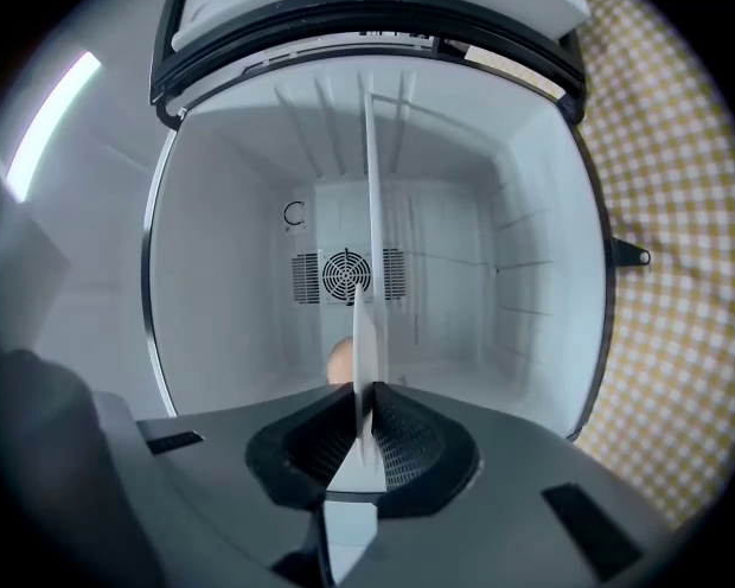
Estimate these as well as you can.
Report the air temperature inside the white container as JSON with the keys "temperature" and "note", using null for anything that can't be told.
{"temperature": null, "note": "The photo can't show how warm or cold the air inside the container is."}
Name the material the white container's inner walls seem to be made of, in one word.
Plastic
Which is at less depth: the egg at [337, 363] or pixel [261, 173]?
egg at [337, 363]
what depth is pixel [497, 352] at
Use mm.
256
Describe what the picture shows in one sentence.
A gripper reaches into an open white container with a divider, a round fan grille and a rounded, pale tan object inside, next to a yellow-and-white checked cloth.
